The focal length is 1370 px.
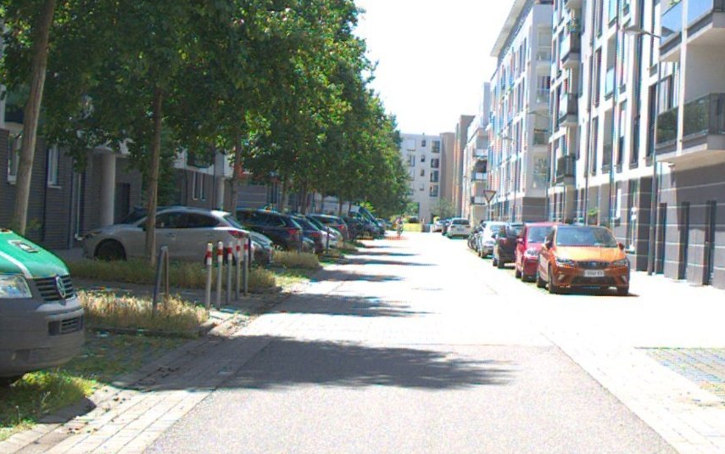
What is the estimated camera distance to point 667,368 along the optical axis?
1447 cm

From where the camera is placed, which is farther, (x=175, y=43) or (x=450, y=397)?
(x=175, y=43)

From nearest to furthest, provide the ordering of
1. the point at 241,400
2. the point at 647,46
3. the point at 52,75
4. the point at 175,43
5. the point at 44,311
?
the point at 44,311 < the point at 241,400 < the point at 175,43 < the point at 52,75 < the point at 647,46

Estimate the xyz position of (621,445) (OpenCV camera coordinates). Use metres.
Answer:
(1.79, 1.43, 9.38)

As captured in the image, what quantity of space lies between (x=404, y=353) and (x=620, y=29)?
38.5 metres

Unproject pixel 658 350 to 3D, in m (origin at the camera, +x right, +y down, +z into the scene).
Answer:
(3.61, 1.44, 16.56)

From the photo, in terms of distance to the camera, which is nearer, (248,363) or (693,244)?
(248,363)

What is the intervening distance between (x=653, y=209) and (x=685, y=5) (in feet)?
25.7

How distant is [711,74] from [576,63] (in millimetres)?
30249

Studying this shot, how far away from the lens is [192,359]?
15.0 metres

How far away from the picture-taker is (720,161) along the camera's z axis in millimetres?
34044

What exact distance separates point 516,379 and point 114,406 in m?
3.96

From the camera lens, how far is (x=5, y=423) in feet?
32.0

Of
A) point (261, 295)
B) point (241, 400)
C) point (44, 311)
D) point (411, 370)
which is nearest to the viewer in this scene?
point (44, 311)

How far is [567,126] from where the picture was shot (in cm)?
6821

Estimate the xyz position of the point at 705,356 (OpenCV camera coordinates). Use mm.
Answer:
(3966, 1428, 15661)

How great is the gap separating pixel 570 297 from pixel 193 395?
655 inches

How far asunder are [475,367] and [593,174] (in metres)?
45.0

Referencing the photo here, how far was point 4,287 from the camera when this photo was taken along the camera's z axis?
10.3m

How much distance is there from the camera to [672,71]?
135 feet

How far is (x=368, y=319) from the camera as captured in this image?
2092 cm

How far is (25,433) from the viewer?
9623 millimetres

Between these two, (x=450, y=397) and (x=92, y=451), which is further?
(x=450, y=397)
